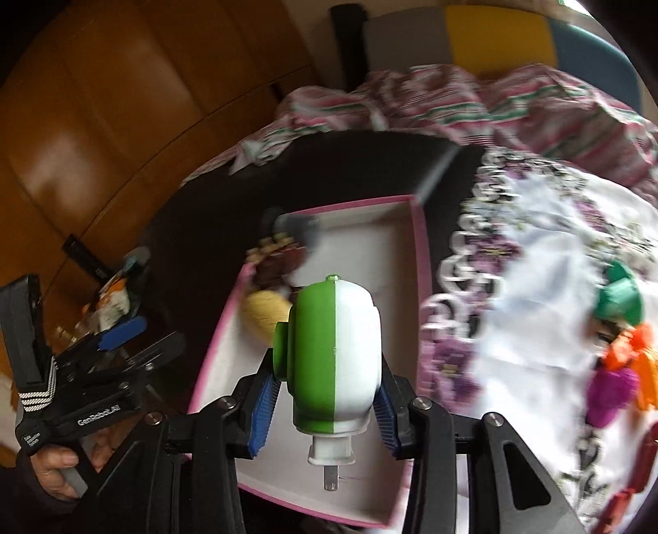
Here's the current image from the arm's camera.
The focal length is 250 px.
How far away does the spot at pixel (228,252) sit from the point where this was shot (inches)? Its depth is about 15.1 inches.
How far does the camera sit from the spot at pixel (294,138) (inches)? Close to 23.6 inches.
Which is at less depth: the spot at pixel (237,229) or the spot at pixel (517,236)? the spot at pixel (517,236)
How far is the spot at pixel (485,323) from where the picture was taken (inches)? 7.1 inches from the camera.
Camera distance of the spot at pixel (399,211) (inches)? It's roughly 10.5 inches from the lens.
